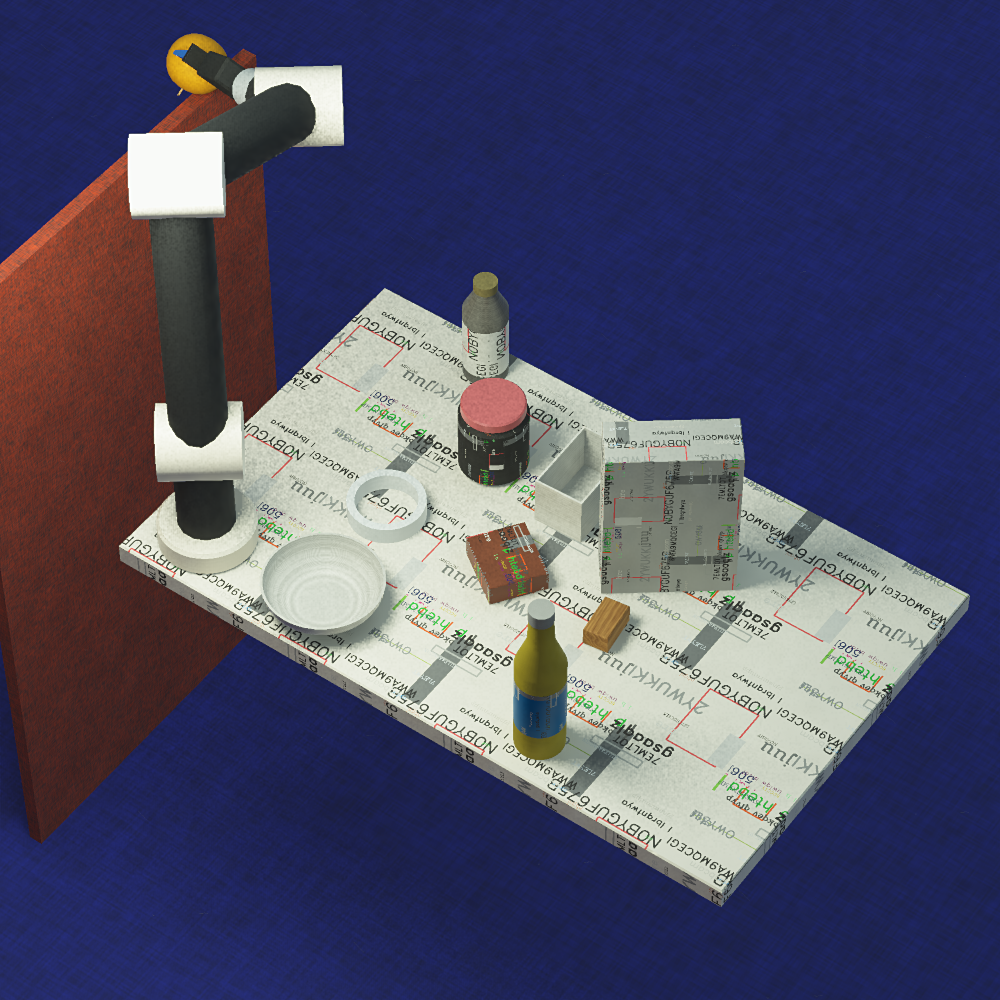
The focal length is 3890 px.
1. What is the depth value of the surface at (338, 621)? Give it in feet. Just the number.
14.8
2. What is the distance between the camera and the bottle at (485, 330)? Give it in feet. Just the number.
15.4
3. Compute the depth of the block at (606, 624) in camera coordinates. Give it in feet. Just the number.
14.7
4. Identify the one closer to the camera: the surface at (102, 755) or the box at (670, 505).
box at (670, 505)
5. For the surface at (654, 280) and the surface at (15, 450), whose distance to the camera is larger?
surface at (654, 280)
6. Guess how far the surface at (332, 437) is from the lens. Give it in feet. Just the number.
15.4
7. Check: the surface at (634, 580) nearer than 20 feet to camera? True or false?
True.
